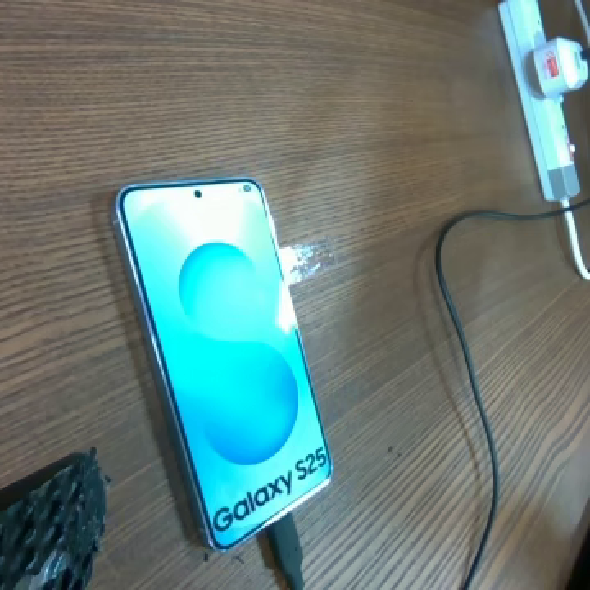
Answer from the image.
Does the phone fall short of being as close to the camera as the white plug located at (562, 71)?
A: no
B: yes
A: no
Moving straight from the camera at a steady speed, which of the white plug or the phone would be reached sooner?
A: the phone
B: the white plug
A: the phone
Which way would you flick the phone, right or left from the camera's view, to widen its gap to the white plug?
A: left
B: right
A: left
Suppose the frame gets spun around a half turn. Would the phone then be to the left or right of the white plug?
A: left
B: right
B: right
